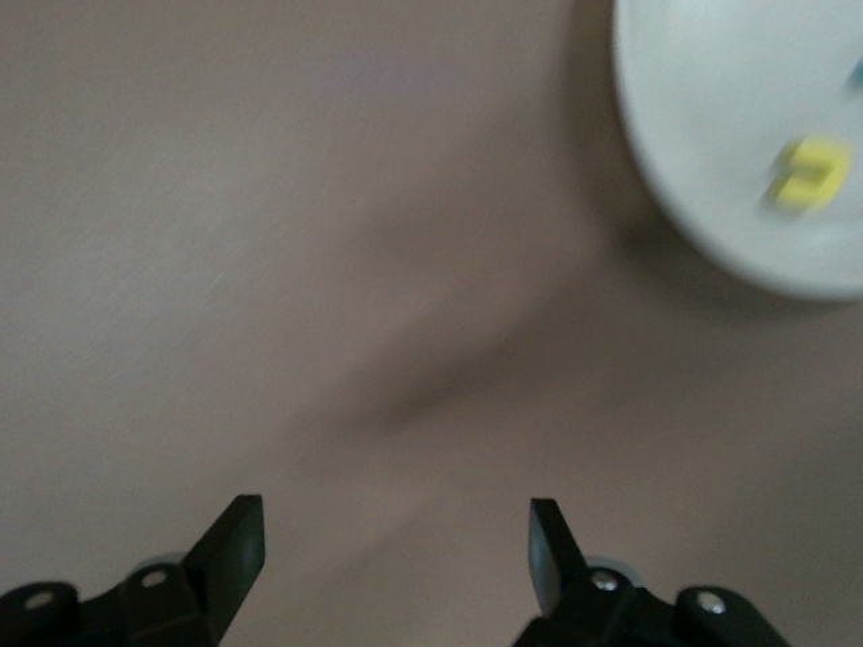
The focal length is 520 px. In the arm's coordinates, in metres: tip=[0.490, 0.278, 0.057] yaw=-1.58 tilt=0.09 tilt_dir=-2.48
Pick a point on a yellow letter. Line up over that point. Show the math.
Yellow letter: pixel (811, 175)
Going straight down, the gripper lands at: (400, 437)
Error right in the picture ≈ 0.166 m
Error up in the picture ≈ 0.108 m
Picture right, in the arm's axes = (cos(yaw), sin(yaw)) = (cos(-1.58), sin(-1.58)) = (-0.009, -1.000)
Picture up, in the arm's axes = (-sin(yaw), cos(yaw)) = (1.000, -0.009)
Move = error right × picture right + error up × picture up = 0.166 × (-0.009, -1.000) + 0.108 × (1.000, -0.009) = (0.107, -0.167) m
Goal = tip + move = (0.490, 0.278) + (0.107, -0.167) = (0.597, 0.111) m
Distance to move = √(0.107² + (-0.167)²) = 0.198 m
Lined up already (within 0.02 m)? 0.198 ≥ 0.02, so no
